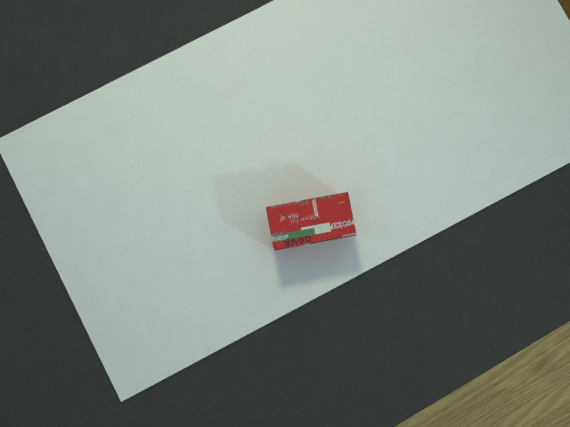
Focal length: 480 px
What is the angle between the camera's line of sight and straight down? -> 5°
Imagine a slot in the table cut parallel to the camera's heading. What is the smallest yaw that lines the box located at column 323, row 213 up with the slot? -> 77°
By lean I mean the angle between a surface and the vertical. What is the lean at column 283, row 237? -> 90°
